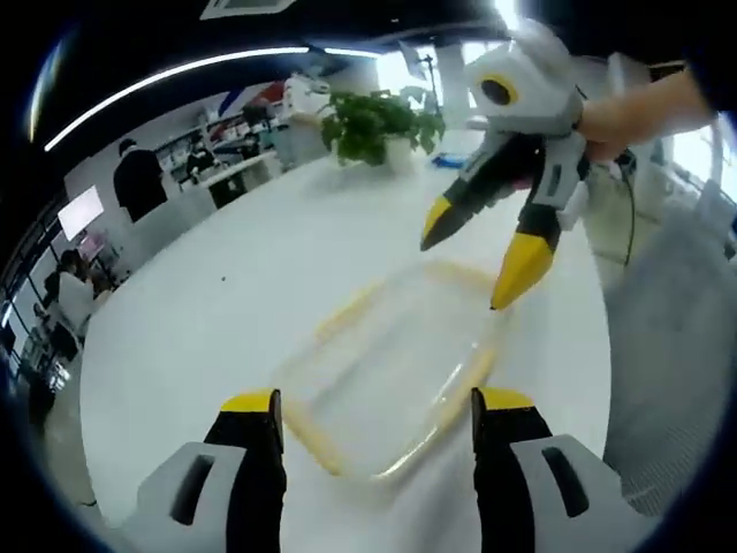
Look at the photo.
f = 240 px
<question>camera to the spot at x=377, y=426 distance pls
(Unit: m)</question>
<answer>approx. 0.175 m</answer>
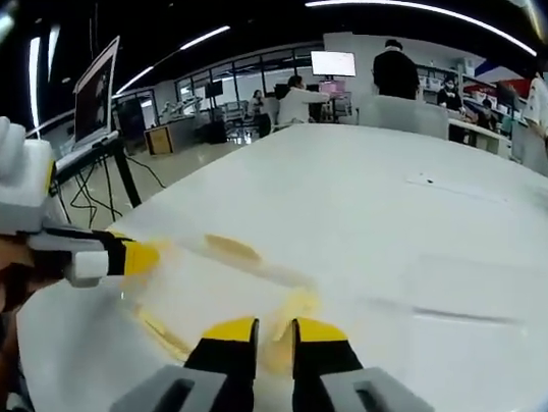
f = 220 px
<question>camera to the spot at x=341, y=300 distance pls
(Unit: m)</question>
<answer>approx. 0.154 m</answer>
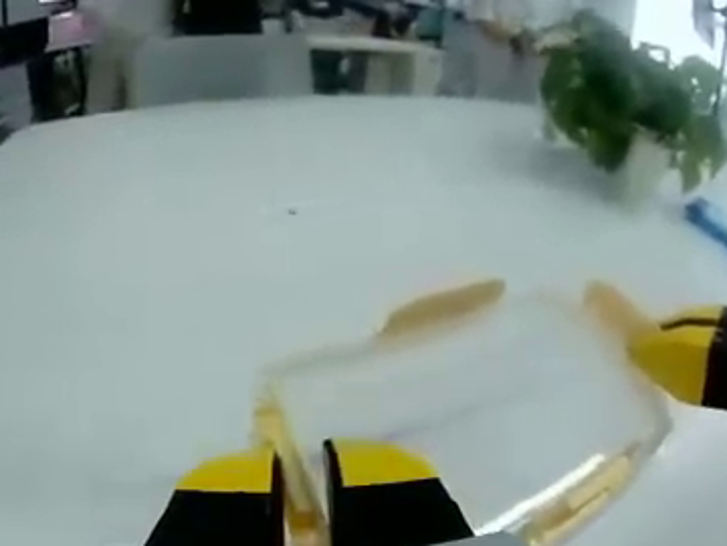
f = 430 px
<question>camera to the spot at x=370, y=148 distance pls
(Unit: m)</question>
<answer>approx. 0.672 m</answer>
